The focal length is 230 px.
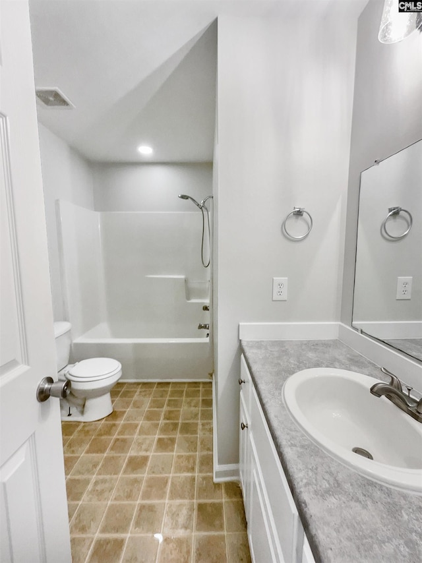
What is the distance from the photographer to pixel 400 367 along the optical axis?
2.81ft

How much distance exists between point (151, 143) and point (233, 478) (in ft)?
9.56

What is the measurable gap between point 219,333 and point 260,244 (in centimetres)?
54

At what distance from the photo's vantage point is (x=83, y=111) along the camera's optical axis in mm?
1834

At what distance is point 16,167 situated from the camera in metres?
0.57

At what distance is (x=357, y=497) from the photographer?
0.45 meters

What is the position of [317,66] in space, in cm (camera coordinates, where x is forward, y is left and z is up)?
(113, -53, 106)

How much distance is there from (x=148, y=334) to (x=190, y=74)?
2.71 meters

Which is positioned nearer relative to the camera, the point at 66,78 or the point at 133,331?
the point at 66,78

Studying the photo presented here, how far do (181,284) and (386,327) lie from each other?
94.4 inches

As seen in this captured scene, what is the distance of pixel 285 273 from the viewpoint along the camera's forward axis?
4.11 feet

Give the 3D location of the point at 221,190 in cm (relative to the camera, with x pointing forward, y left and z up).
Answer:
(118, -5, 47)

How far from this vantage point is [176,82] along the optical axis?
1550 millimetres

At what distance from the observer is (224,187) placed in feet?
3.87

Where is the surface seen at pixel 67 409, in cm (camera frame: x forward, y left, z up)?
(196, 122, -109)

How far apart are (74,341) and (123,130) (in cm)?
210

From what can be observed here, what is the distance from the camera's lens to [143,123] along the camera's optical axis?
2.01m

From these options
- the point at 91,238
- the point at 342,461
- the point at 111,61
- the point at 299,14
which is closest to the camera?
the point at 342,461

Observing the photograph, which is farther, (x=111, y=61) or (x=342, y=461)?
(x=111, y=61)

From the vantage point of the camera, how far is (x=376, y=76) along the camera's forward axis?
1011 millimetres

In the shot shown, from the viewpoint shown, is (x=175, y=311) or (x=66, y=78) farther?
(x=175, y=311)

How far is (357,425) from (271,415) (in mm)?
368

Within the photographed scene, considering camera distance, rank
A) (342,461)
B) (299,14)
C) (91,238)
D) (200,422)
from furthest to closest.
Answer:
(91,238)
(200,422)
(299,14)
(342,461)
